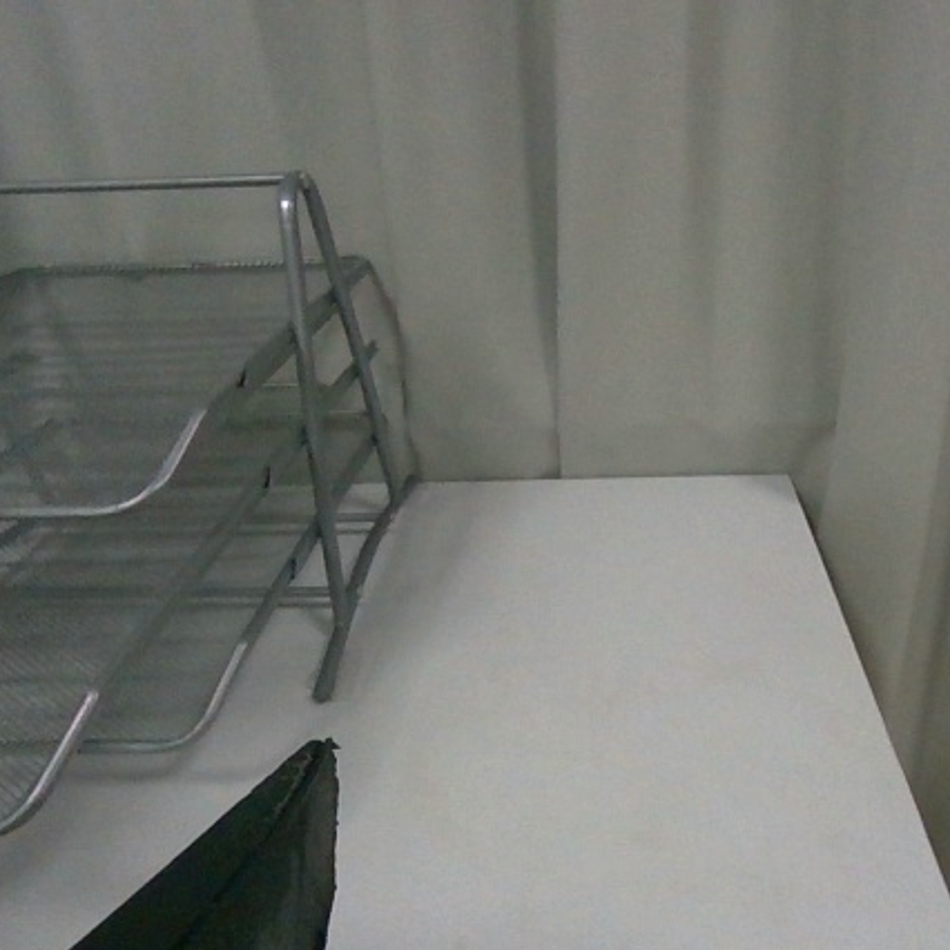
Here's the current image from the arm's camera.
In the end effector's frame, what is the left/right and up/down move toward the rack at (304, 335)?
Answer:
6.6 in left; 2.9 in down
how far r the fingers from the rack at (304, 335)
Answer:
17.5 in
